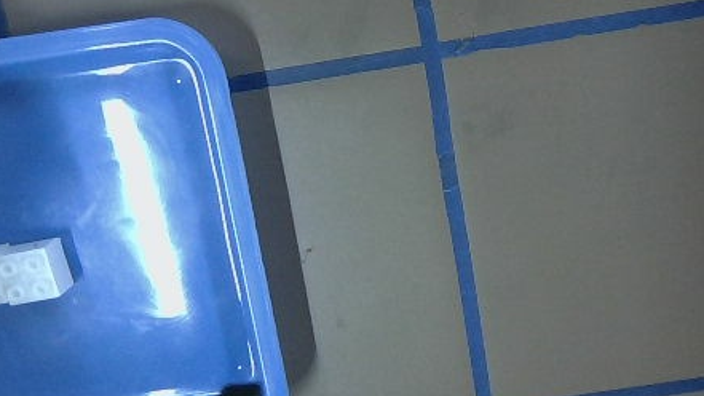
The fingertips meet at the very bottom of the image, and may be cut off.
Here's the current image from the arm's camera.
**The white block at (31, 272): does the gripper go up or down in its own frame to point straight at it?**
Down

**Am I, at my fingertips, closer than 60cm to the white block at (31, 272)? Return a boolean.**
True

